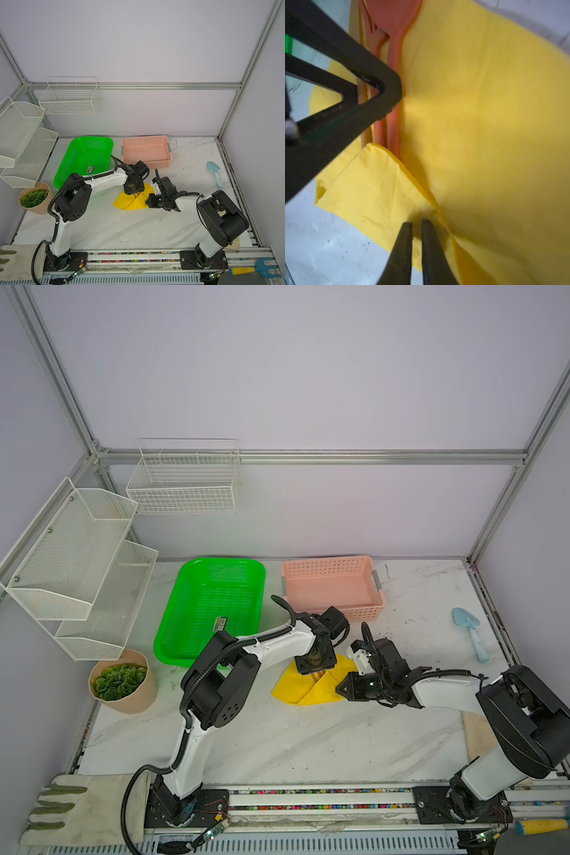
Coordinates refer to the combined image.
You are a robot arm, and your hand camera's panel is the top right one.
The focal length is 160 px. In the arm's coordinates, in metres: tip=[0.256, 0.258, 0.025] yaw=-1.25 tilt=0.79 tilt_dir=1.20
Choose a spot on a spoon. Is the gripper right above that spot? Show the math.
Spoon: pixel (395, 24)
Where the gripper would land: (418, 225)
Offset right in the image ≈ -0.011 m
Offset up in the image ≈ 0.116 m
Image right, in the arm's axes = (cos(yaw), sin(yaw)) = (cos(-1.25), sin(-1.25)) = (0.315, -0.949)
Image up, in the arm's axes = (-sin(yaw), cos(yaw)) = (0.949, 0.315)
Move = offset right × image right + offset up × image up = -0.011 × (0.315, -0.949) + 0.116 × (0.949, 0.315) = (0.107, 0.047) m
Target = tip + move = (0.256, 0.258) + (0.107, 0.047) = (0.363, 0.305) m
Length of the move = √(0.107² + 0.047²) = 0.117 m
Lined up (within 0.02 m)? 0.117 ≥ 0.02, so no
